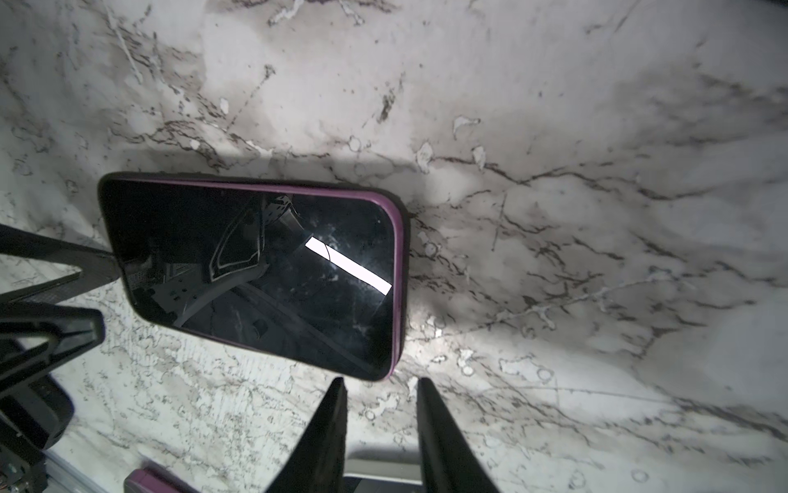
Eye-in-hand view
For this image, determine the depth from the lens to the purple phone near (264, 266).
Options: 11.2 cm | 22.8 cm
11.2 cm
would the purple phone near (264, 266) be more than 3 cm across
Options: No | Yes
Yes
